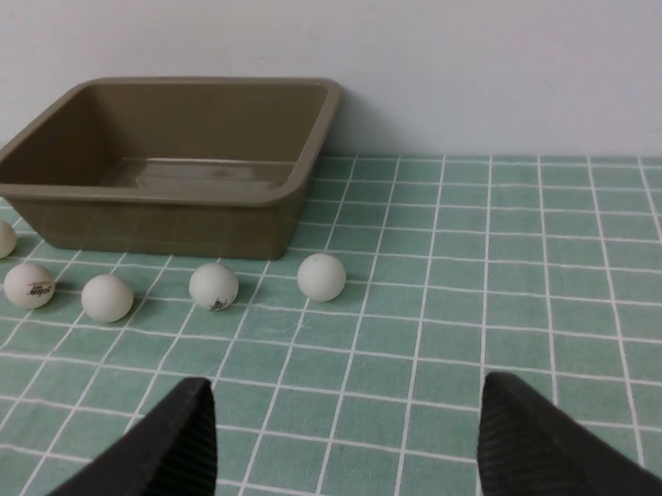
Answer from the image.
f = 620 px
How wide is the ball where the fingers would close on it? 40 millimeters.
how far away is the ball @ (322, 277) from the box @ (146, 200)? 157 millimeters.
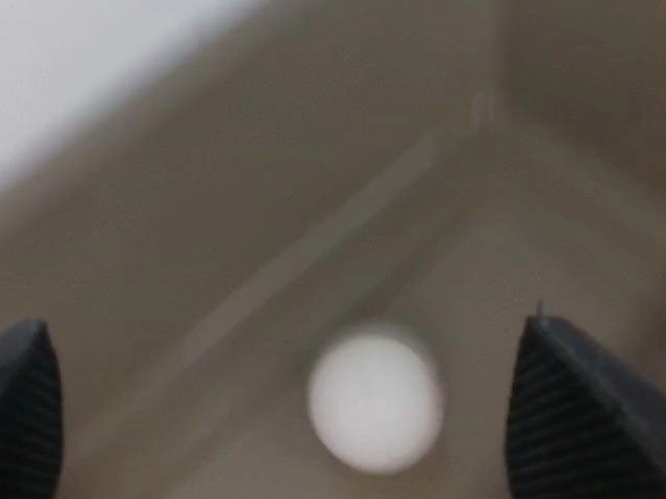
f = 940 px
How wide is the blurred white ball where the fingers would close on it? 42 millimeters.
